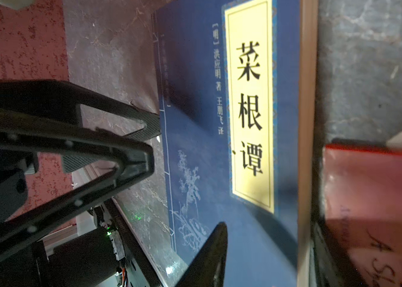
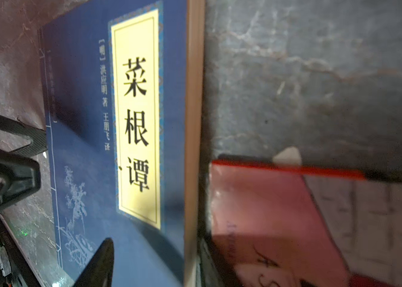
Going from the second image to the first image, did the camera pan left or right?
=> Left.
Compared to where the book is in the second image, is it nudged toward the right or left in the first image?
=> Right.
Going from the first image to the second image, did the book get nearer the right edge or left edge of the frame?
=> Left edge.
